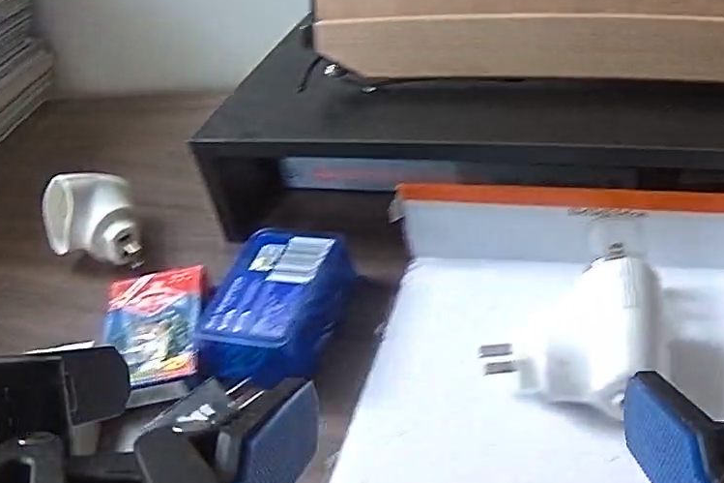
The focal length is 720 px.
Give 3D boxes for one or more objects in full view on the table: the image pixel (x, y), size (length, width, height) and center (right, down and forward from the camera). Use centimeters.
1. blue plastic box: [270, 320]; [8.3, 6.0, 3.1]; [-4.1, 3.8, 37.4] cm

